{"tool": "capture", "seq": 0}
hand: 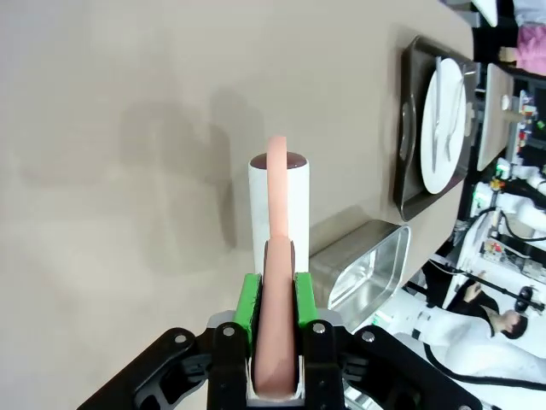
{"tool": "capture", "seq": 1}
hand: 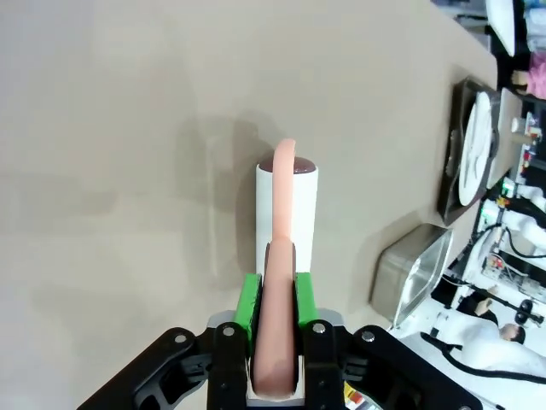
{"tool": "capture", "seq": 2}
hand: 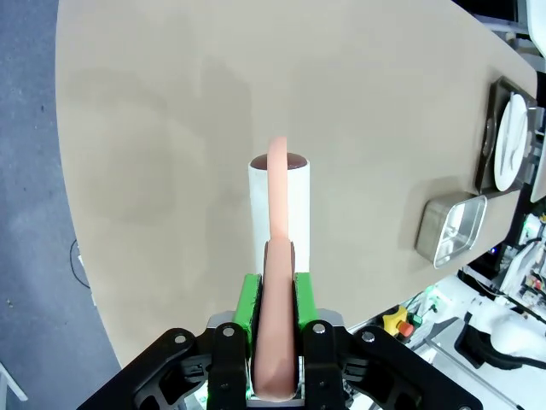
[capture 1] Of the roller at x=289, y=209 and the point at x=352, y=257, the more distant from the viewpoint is the point at x=352, y=257.
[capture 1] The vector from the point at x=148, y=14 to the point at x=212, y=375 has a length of 18.1 cm.
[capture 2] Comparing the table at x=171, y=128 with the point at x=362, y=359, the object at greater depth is the table at x=171, y=128.
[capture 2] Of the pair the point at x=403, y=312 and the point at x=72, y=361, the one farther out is the point at x=72, y=361.
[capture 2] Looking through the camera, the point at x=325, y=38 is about 30.5 cm away.
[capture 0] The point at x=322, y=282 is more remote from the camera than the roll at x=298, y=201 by 12.9 cm.
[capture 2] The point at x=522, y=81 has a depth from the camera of 61.5 cm.
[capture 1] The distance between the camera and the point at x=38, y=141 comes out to 12.9 cm.
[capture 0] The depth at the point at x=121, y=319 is 22.0 cm.
